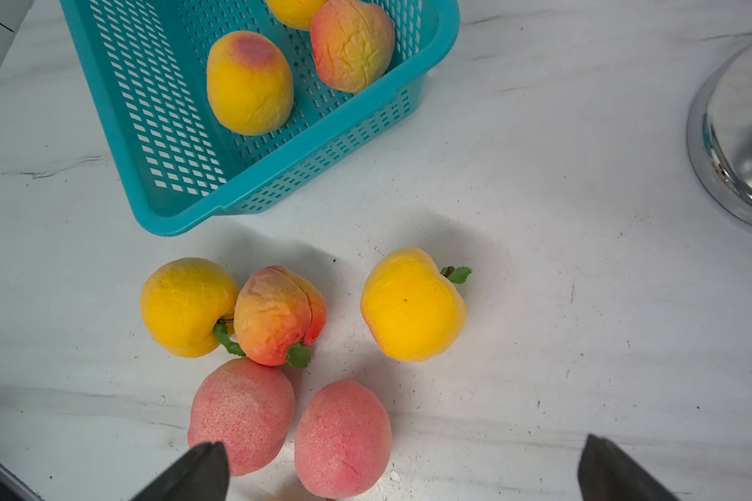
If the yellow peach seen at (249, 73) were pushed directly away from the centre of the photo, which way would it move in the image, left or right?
left
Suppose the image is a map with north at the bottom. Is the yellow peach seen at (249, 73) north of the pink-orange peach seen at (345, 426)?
no
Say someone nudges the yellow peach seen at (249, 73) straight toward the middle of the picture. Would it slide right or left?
right
